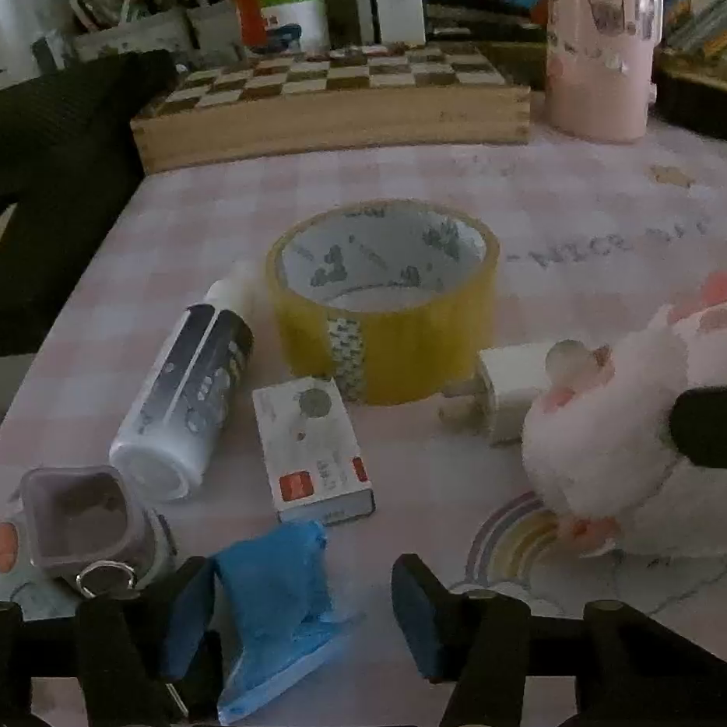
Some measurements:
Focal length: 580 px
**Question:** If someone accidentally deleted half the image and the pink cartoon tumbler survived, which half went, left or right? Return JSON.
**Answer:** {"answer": "left"}

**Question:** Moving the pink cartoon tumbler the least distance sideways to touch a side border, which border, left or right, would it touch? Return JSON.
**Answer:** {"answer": "right"}

